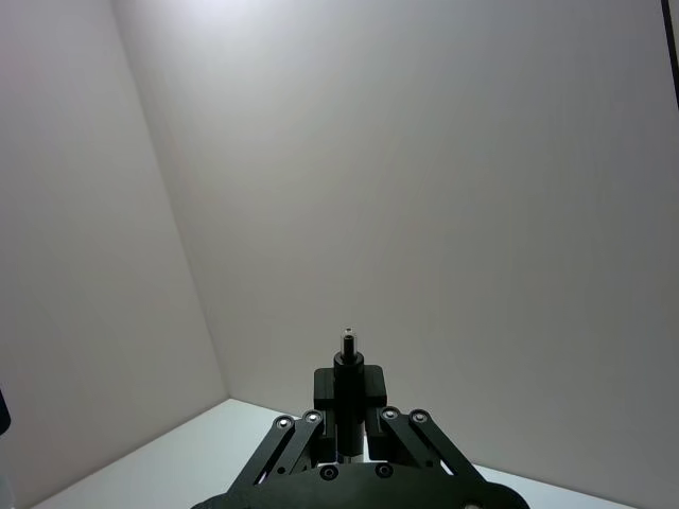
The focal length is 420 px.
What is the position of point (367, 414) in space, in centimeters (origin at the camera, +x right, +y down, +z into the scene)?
(1.0, 5.8, 15.2)

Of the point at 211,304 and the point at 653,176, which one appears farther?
the point at 211,304

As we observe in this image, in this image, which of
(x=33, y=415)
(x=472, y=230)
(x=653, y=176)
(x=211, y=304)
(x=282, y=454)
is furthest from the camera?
(x=211, y=304)

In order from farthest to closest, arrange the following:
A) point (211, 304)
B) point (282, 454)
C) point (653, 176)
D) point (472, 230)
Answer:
point (211, 304), point (472, 230), point (653, 176), point (282, 454)

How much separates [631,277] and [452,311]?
0.197 metres

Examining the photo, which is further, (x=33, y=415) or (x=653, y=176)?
(x=33, y=415)

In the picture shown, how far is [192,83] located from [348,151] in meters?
0.347

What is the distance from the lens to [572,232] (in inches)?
16.02

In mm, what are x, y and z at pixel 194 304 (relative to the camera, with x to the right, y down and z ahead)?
(-310, 107, 879)

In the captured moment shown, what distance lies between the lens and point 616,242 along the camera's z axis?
383 millimetres

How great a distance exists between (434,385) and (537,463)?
5.84 inches

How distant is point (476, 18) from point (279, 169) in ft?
1.135

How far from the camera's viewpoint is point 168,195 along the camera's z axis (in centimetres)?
85.3

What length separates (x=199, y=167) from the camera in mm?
767

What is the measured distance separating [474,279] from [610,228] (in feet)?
0.493

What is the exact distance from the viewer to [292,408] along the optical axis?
0.787 m

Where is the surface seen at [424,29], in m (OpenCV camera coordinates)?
(0.089, -0.242, 0.444)

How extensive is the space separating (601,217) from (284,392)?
24.35 inches

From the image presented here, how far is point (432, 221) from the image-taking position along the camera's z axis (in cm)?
50.4

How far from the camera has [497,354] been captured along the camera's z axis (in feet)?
1.625

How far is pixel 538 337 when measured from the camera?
1.497ft

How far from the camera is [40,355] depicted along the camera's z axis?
67.1cm

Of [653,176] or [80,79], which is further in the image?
[80,79]
